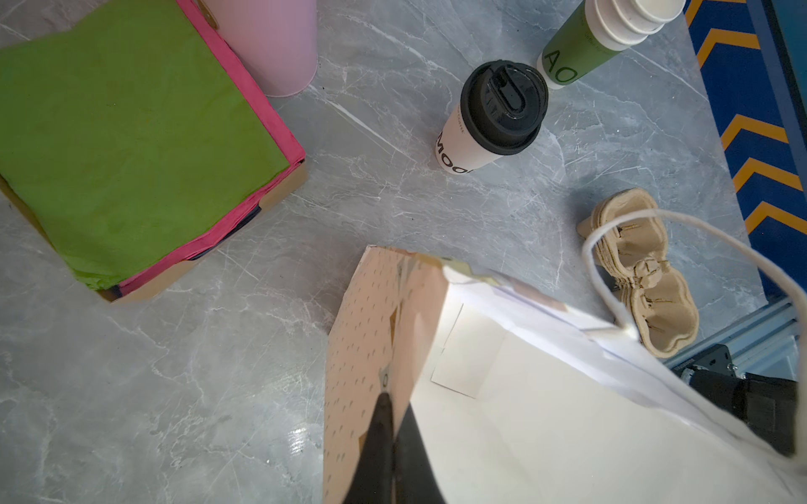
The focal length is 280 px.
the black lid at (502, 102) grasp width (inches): 3.4
